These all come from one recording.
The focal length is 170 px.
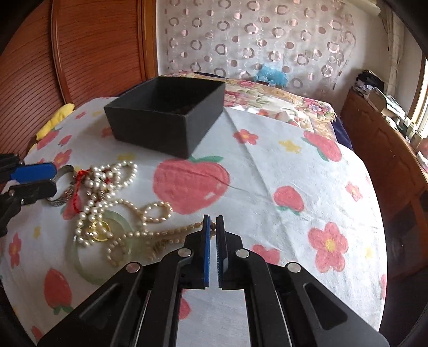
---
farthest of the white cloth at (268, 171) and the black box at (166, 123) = The white cloth
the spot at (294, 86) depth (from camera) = 152.9 centimetres
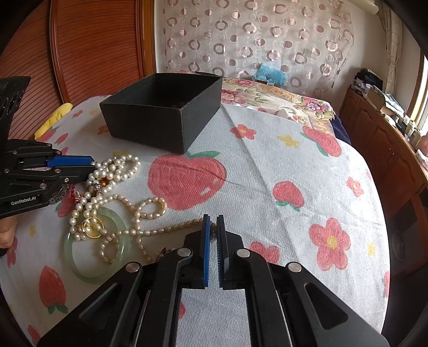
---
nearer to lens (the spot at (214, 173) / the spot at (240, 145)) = The spot at (214, 173)
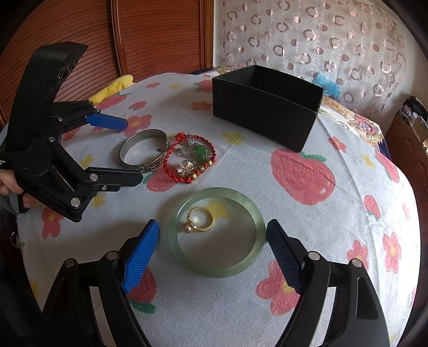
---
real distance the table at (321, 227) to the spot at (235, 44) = 227.9 centimetres
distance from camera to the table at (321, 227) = 11.7 centimetres
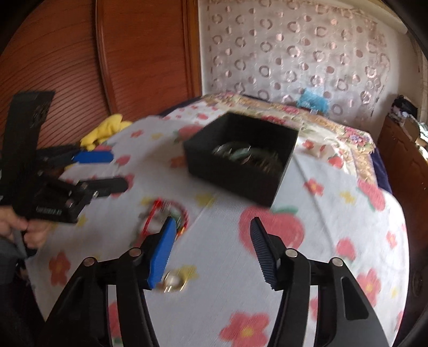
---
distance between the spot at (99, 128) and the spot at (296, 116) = 122.2 centimetres
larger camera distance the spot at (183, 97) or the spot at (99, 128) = The spot at (183, 97)
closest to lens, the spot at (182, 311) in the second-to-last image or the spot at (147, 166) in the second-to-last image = The spot at (182, 311) in the second-to-last image
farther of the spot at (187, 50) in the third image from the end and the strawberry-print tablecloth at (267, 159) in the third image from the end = The spot at (187, 50) in the third image from the end
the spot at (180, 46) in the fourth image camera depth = 90.7 centimetres
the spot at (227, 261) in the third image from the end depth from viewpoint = 7.4 centimetres
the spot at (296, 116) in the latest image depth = 105.0 centimetres
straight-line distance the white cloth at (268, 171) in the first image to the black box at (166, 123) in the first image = 12.1 centimetres
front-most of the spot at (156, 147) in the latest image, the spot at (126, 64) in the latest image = The spot at (156, 147) in the latest image
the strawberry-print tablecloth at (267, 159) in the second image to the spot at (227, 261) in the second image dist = 13.5 centimetres
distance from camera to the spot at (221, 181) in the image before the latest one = 14.7 centimetres
